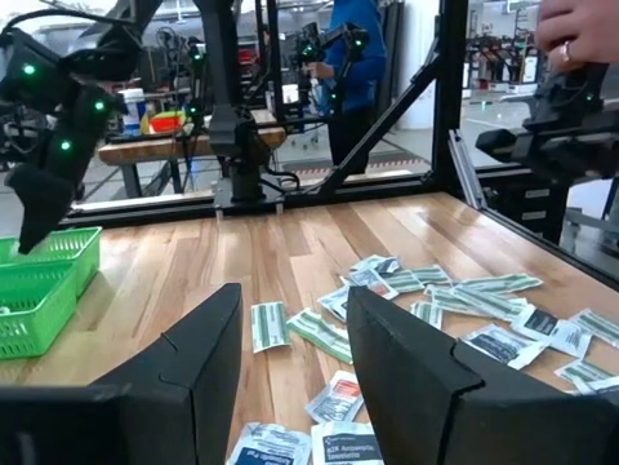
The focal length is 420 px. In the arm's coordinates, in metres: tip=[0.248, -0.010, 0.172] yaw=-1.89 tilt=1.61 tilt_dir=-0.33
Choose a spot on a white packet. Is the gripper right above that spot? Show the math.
White packet: pixel (334, 406)
Where the gripper would land: below the picture
Gap right in the picture: about 0.025 m
Gap up in the picture: about 0.165 m
Picture right, in the arm's axes = (cos(yaw), sin(yaw)) = (cos(-1.89), sin(-1.89)) = (-0.314, -0.949)
Picture up, in the arm's axes = (-sin(yaw), cos(yaw)) = (0.949, -0.314)
Move = gap right * picture right + gap up * picture up = 0.025 * (-0.314, -0.949) + 0.165 * (0.949, -0.314) = (0.149, -0.076) m
Target = tip + move = (0.248, -0.010) + (0.149, -0.076) = (0.397, -0.086) m
Length of the move = sqrt(0.149^2 + (-0.076)^2) = 0.167 m
Lined up (within 0.02 m)? 0.167 >= 0.02, so no
